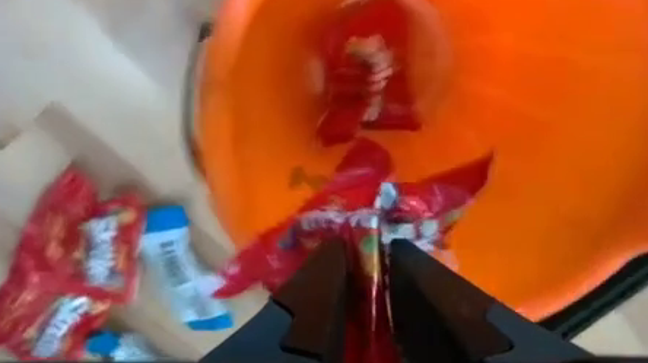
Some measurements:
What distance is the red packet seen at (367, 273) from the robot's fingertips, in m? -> 0.012
